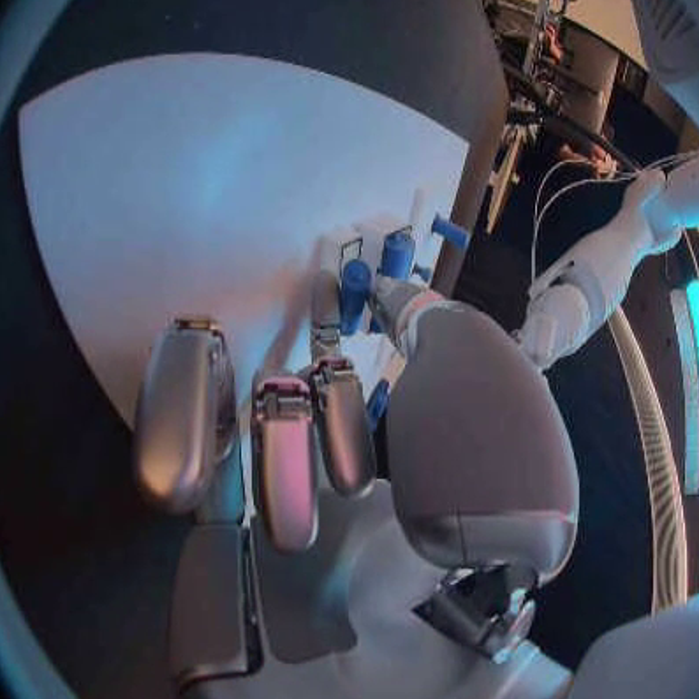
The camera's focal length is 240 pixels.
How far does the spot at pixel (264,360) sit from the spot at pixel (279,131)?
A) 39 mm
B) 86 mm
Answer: B
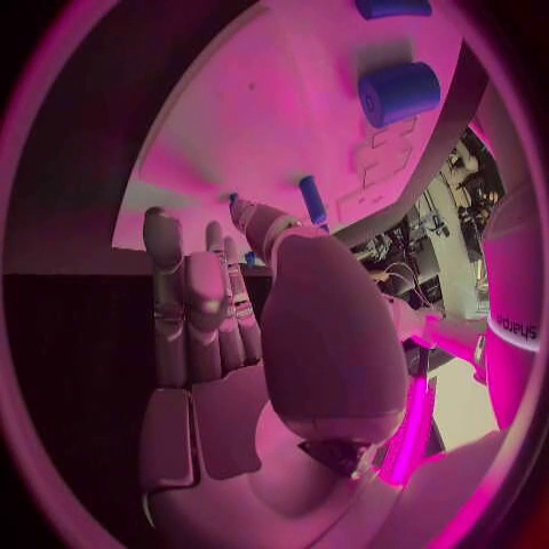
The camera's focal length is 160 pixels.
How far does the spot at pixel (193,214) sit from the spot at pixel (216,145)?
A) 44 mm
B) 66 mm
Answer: B
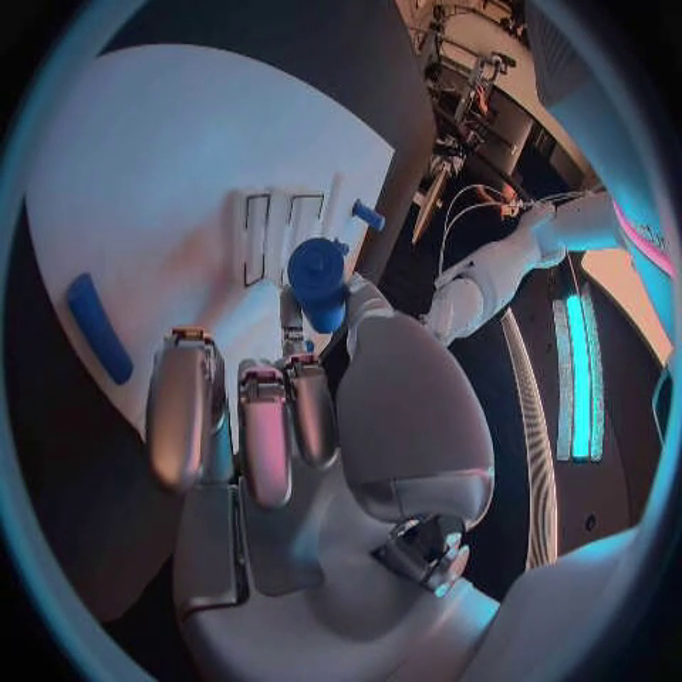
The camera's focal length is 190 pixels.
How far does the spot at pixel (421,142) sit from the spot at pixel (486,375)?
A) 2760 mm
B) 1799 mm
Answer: B
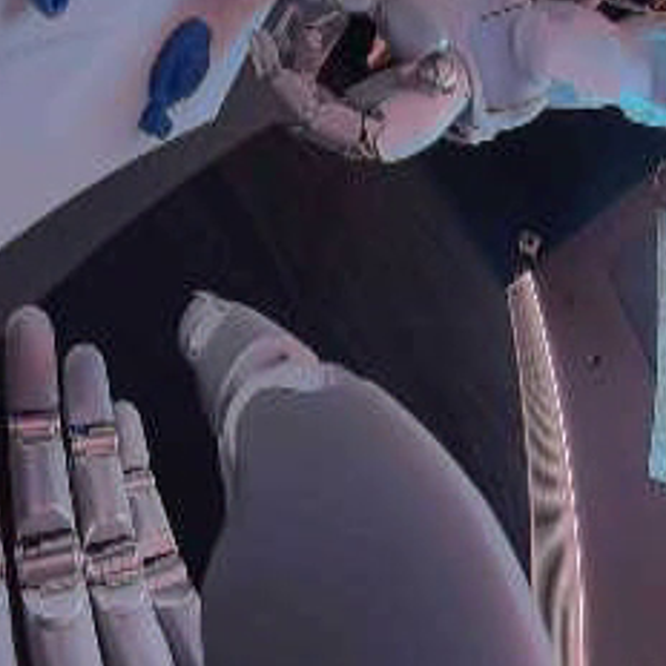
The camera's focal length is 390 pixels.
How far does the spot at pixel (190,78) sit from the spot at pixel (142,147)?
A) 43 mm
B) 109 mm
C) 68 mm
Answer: C
